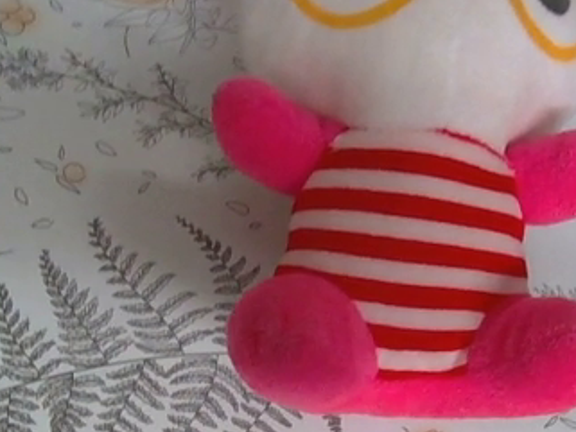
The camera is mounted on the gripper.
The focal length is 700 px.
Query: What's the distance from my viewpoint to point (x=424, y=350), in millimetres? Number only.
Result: 200
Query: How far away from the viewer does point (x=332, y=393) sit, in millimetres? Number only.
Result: 184
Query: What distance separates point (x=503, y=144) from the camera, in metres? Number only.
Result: 0.218
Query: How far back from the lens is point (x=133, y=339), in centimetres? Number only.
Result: 23.8
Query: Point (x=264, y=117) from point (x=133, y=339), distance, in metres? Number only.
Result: 0.089
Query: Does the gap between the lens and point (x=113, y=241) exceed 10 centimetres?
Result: Yes.
